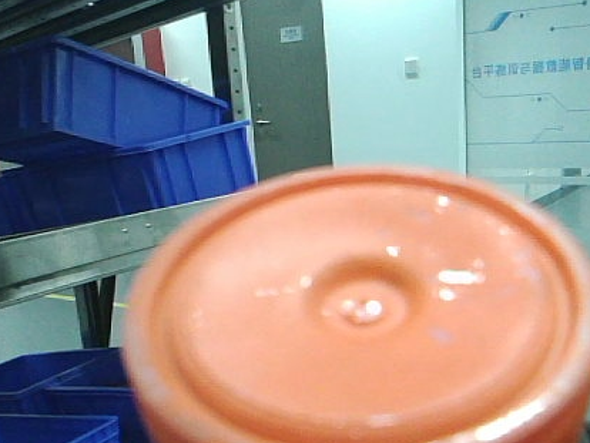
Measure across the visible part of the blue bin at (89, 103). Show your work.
Physical span ~ 18.2 cm
Endpoints: (80, 44), (97, 151)
Apparent span = sqrt((97 - 80)**2 + (151 - 44)**2) = 108 px
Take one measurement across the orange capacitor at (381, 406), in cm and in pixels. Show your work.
Physical span ~ 4.4 cm
Endpoints: (141, 406), (586, 406)
Apparent span = 586 - 141 = 445 px
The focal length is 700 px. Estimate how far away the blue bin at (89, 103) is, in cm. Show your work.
Depth = focal length * physical span / apparent span = 700 * 18.2 / 108 = 118.0 cm
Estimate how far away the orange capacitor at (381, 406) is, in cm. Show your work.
Depth = focal length * physical span / apparent span = 700 * 4.4 / 445 = 6.9 cm
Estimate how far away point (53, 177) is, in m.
1.289
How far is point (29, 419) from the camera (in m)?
1.325
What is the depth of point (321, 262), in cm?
7.9
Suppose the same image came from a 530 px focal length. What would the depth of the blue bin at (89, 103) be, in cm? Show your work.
Depth = focal length * physical span / apparent span = 530 * 18.2 / 108 = 89.3 cm
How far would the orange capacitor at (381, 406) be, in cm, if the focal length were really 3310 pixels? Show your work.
Depth = focal length * physical span / apparent span = 3310 * 4.4 / 445 = 32.7 cm
